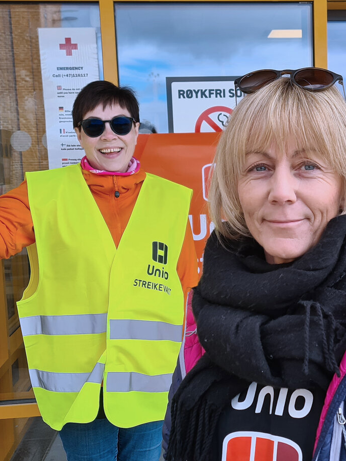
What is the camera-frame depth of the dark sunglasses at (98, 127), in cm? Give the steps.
Edge pixels: (78, 125), (135, 122)
Physical size parallel to the image plane ≈ 15.3 cm
Apparent size = sqrt((135 - 78)^2 + (125 - 122)^2) = 57 px
Focal length ≈ 760 px
Distance = focal length * physical size / apparent size = 760 * 15.3 / 57 = 204.0 cm
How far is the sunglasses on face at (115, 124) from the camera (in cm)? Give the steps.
Edge pixels: (78, 125), (136, 122)
Physical size parallel to the image plane ≈ 15.5 cm
Apparent size = sqrt((136 - 78)^2 + (125 - 122)^2) = 58 px
Distance = focal length * physical size / apparent size = 760 * 15.5 / 58 = 203.1 cm
